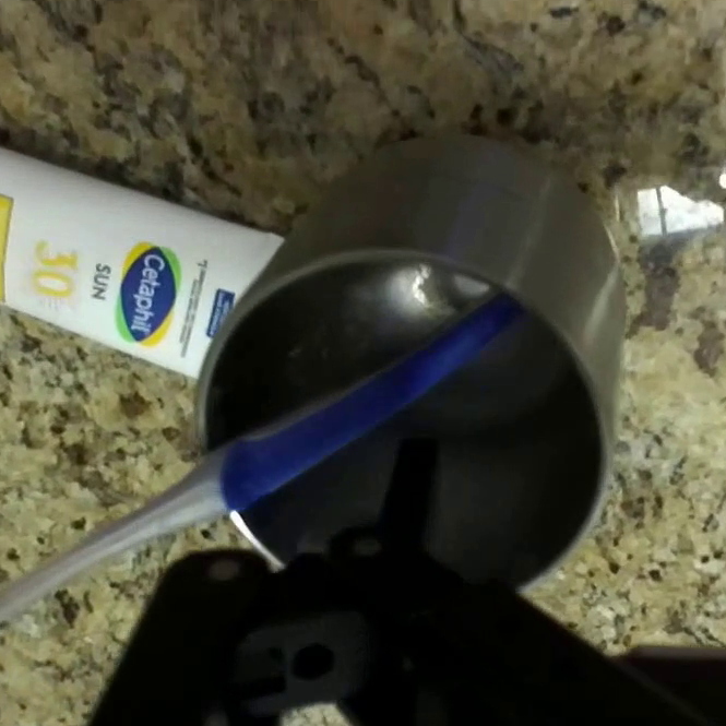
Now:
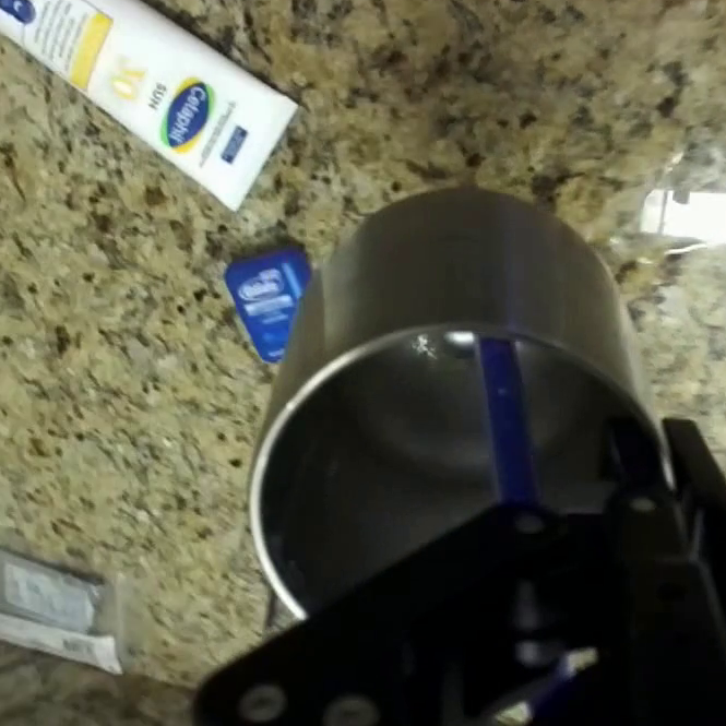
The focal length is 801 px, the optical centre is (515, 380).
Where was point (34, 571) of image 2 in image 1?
out of view
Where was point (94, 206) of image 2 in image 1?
[60, 437]
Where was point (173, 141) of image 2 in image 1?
[137, 333]
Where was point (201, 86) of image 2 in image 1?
[156, 252]
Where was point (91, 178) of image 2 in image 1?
[46, 403]
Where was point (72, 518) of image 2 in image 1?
out of view
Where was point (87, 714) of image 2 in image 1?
out of view
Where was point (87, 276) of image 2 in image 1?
[77, 523]
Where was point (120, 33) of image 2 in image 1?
[26, 213]
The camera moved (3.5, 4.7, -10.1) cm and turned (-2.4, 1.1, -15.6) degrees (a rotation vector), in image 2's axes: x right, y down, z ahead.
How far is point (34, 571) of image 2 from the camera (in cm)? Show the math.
In image 1: out of view, so can't triangulate
Depth ≈ 52.6 cm
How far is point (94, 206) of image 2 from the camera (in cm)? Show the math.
In image 1: (60, 437)
Lens distortion: small
With the camera's turn undone = (60, 437) rotated by (2.4, -1.1, 15.6) degrees = (45, 276)
Disparity in y = 276 − 206 = 70 px
Pixels from centre = 276 − 380 = -104 px
Depth = (focal length × move down − pixels from centre × move ahead) / disparity = (801 × 4.7 − (-104) × (-10.1)) / 70 = (3764.7 − 1050.4) / 70 = 2714.3 / 70 = 38.8 cm
